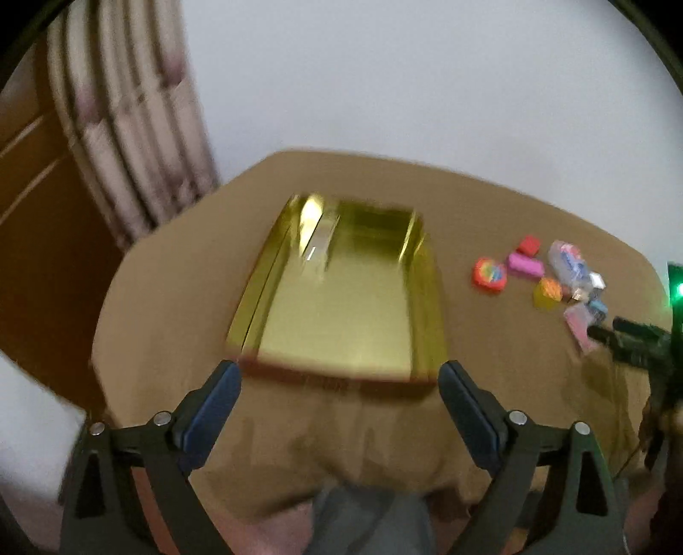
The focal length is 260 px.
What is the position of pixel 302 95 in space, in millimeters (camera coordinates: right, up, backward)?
(-97, 491, -537)

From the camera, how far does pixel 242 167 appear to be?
768 millimetres

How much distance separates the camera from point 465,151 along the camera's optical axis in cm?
51.5

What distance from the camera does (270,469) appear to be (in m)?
0.173

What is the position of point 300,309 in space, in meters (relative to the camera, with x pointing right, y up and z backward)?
(-0.041, -0.022, -0.272)

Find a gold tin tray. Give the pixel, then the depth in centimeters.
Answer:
[342,324], 26.1 centimeters

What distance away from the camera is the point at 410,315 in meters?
0.266

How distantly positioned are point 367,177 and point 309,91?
30.1 centimetres

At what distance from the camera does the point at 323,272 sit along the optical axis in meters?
0.305

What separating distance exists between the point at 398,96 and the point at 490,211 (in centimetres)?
33.4

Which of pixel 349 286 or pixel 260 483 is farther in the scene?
pixel 349 286

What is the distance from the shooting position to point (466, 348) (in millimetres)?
241

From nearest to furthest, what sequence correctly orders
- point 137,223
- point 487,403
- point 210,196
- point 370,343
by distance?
1. point 487,403
2. point 370,343
3. point 210,196
4. point 137,223

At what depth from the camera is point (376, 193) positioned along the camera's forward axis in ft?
1.476

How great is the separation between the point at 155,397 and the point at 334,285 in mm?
234

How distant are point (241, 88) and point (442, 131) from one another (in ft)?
1.818

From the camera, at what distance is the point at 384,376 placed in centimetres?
18.0

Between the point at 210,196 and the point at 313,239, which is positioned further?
the point at 210,196

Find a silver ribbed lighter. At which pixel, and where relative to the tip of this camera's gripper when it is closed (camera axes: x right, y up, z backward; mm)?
(318,243), offset (-26, 88, -180)
